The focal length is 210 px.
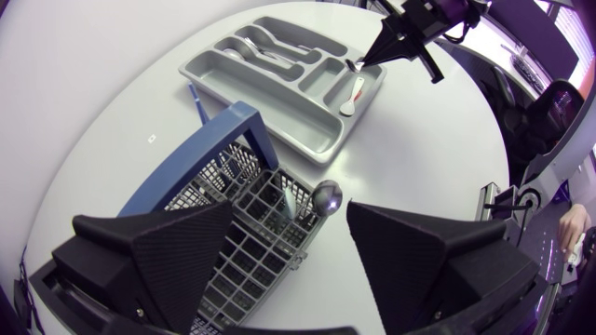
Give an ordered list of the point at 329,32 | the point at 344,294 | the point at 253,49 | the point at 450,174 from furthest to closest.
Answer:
the point at 329,32, the point at 253,49, the point at 450,174, the point at 344,294

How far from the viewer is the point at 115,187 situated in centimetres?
30.8

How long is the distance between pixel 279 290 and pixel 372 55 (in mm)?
358

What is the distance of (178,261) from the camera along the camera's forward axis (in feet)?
0.193

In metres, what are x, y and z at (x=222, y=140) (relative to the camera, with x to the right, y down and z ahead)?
(-0.035, -0.006, 0.106)

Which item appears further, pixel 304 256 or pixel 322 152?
pixel 322 152

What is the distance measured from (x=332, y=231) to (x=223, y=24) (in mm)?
663

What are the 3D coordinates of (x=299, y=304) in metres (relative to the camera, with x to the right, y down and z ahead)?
(0.014, 0.206, 0.229)

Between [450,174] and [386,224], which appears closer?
[386,224]

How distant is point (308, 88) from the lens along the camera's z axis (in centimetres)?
39.2

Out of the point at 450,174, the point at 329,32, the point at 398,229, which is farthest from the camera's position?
the point at 329,32

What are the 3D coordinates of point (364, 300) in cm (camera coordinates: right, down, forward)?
(10.5, 20.6, 22.7)

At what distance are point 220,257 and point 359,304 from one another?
21.0 centimetres

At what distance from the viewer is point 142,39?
1.402 ft

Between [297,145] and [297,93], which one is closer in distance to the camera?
[297,145]

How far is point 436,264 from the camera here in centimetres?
4.0

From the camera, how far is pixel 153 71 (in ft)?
1.549

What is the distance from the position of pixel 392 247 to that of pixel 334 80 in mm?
348

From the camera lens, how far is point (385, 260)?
6.7cm

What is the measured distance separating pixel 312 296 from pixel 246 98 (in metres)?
0.362

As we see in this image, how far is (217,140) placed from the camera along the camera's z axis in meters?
0.104

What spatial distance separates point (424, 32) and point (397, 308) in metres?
0.267

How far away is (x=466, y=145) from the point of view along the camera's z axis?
34.4cm
